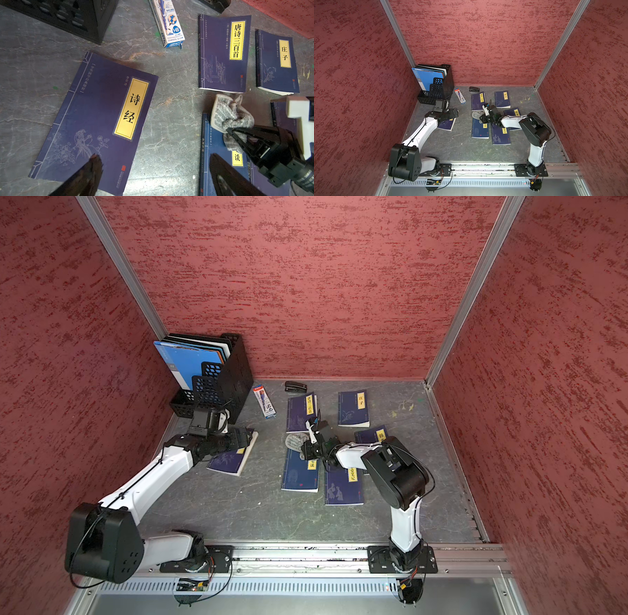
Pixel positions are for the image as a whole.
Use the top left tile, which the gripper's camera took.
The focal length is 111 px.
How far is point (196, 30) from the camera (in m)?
0.286
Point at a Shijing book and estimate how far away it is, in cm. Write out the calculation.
Position in the image: (95, 119)
Edges: (58, 113), (138, 142)
Apparent span = sqrt((138 - 58)^2 + (142 - 113)^2) = 85 px
Physical span: about 12.6 cm
Depth = focal length * physical span / apparent span = 111 * 12.6 / 85 = 16.5 cm
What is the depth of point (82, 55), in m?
0.192
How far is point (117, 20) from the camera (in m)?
0.221
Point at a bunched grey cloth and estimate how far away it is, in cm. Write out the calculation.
Position in the image: (231, 115)
Edges: (225, 146), (238, 95)
Apparent span = sqrt((238 - 225)^2 + (146 - 95)^2) = 53 px
Physical span: about 12.2 cm
Depth = focal length * physical span / apparent span = 111 * 12.2 / 53 = 25.6 cm
